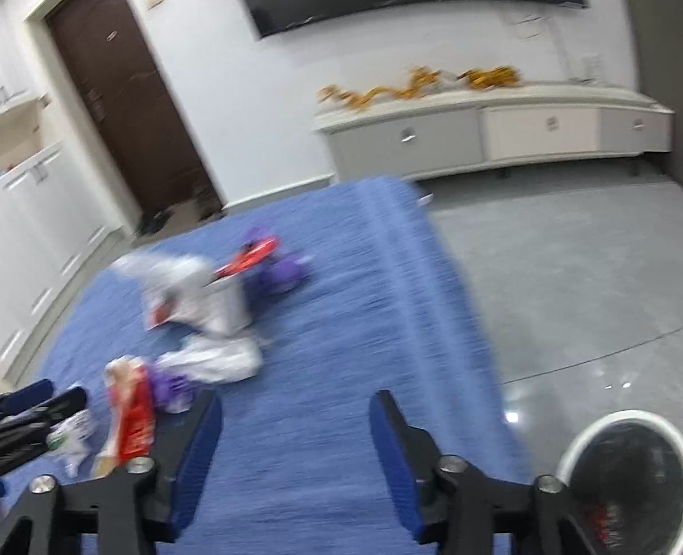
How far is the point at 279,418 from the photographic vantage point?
0.780 feet

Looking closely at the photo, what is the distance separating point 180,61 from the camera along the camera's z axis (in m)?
1.22

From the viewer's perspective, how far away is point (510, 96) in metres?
1.09

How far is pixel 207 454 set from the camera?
0.278ft

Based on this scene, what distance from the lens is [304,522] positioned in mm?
171

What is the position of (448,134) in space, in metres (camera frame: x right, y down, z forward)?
(0.419, -0.545, 1.204)

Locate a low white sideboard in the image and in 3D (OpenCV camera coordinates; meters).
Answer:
[487,136], at (0.584, -0.558, 1.203)

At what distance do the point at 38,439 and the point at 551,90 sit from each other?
1731 mm

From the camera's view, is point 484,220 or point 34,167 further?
point 34,167

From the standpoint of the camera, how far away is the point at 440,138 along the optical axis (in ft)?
3.98

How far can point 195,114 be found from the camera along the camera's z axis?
1398 millimetres

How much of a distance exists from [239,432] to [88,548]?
179 millimetres

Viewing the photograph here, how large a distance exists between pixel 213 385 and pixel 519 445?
0.808 feet

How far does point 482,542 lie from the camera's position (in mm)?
50

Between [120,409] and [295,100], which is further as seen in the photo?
[295,100]

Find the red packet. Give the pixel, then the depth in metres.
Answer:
(132,418), 0.229 metres

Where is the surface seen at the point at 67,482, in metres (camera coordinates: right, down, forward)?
(-0.261, 0.196, 0.212)

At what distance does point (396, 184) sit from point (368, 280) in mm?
207

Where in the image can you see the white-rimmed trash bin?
(634, 486)

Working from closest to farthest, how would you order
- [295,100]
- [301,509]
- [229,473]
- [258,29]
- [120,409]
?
[301,509], [229,473], [120,409], [258,29], [295,100]

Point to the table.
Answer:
[329,481]
